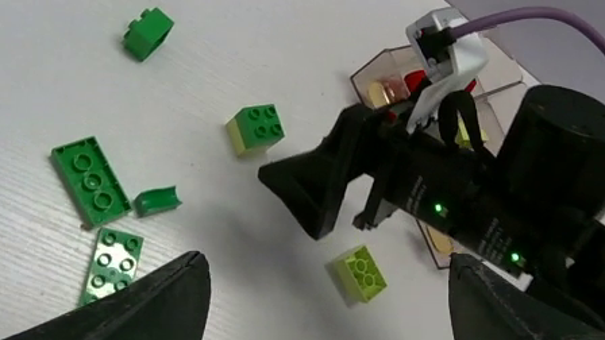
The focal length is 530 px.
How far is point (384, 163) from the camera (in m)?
0.353
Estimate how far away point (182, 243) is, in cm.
43.0
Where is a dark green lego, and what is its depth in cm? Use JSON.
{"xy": [81, 165], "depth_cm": 39.4}
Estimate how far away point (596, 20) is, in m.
0.699
